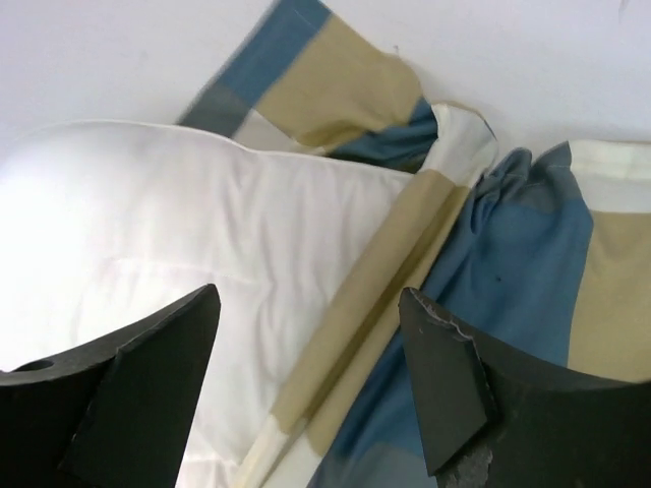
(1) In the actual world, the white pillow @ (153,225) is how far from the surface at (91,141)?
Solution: 2.9 inches
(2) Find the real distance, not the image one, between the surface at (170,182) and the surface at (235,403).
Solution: 5.8 inches
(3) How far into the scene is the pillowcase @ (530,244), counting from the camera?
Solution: 10.3 inches
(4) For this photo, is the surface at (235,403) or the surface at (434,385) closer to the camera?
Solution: the surface at (434,385)
